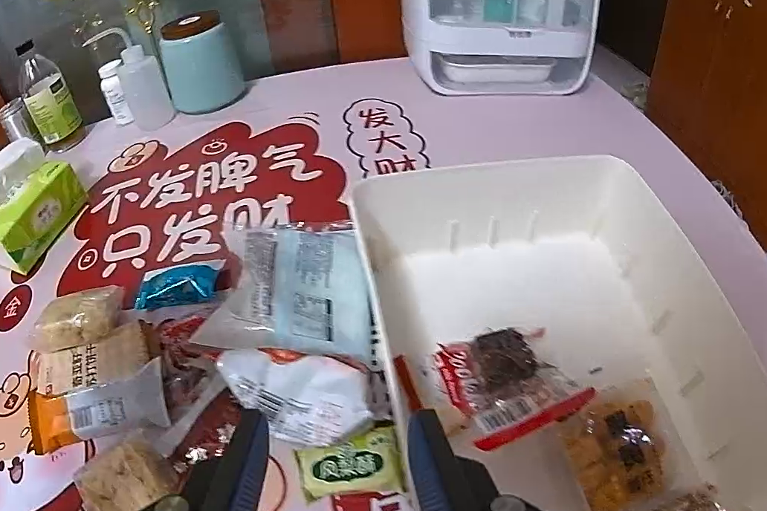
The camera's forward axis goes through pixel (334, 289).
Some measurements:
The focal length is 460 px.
**Question:** xyz of the teal canister relative to the camera, in mm, axes x right, y down, z forward.
**Answer:** (-184, -329, 543)

**Question:** how far is the green-labelled bottle from the camera along each axis (x right, y down, z forward)? give three numbers in mm.
**Answer:** (-433, -307, 537)

